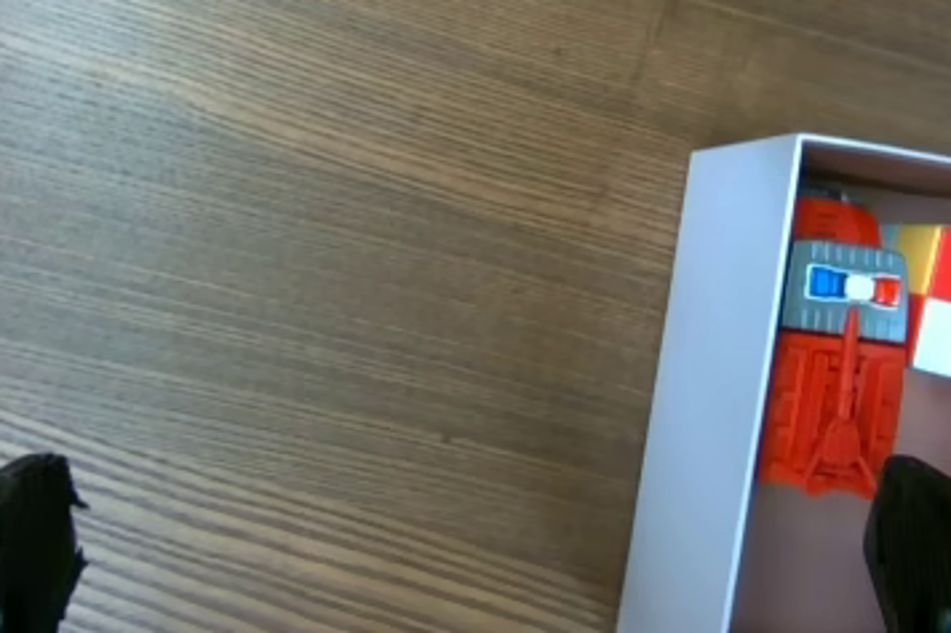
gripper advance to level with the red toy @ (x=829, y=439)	13.3 cm
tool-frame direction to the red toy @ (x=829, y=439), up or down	Down
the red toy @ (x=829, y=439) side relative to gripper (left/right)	Right
